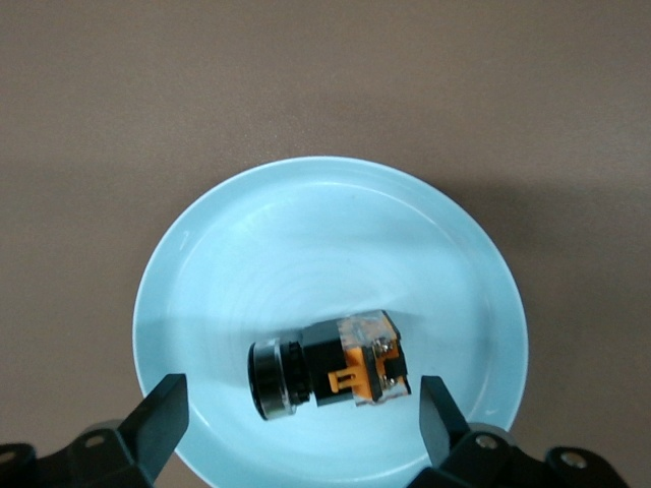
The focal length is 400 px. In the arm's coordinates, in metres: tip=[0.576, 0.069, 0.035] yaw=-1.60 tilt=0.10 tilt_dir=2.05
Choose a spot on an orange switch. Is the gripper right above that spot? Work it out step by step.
Orange switch: at (328, 364)
Where the gripper would land: (306, 388)
Gap right in the picture ≈ 0.010 m
Gap up in the picture ≈ 0.012 m
Picture right, in the arm's axes = (cos(yaw), sin(yaw)) = (cos(-1.60), sin(-1.60)) = (-0.029, -1.000)
Picture up, in the arm's axes = (-sin(yaw), cos(yaw)) = (1.000, -0.029)
Move = gap right × picture right + gap up × picture up = 0.010 × (-0.029, -1.000) + 0.012 × (1.000, -0.029) = (0.012, -0.010) m
Goal = tip + move = (0.576, 0.069) + (0.012, -0.010) = (0.588, 0.059) m
Length of the move = √(0.012² + (-0.010)²) = 0.016 m
Lined up (within 0.02 m)? 0.016 < 0.02, so yes
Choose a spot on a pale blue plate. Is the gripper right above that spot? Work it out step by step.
Pale blue plate: at (304, 212)
Where the gripper would land: (306, 388)
Gap right in the picture ≈ -0.003 m
Gap up in the picture ≈ 0.075 m
Picture right, in the arm's axes = (cos(yaw), sin(yaw)) = (cos(-1.60), sin(-1.60)) = (-0.029, -1.000)
Picture up, in the arm's axes = (-sin(yaw), cos(yaw)) = (1.000, -0.029)
Move = gap right × picture right + gap up × picture up = -0.003 × (-0.029, -1.000) + 0.075 × (1.000, -0.029) = (0.075, 0.001) m
Goal = tip + move = (0.576, 0.069) + (0.075, 0.001) = (0.651, 0.070) m
Length of the move = √(0.075² + 0.001²) = 0.075 m
Lined up (within 0.02 m)? 0.075 ≥ 0.02, so no
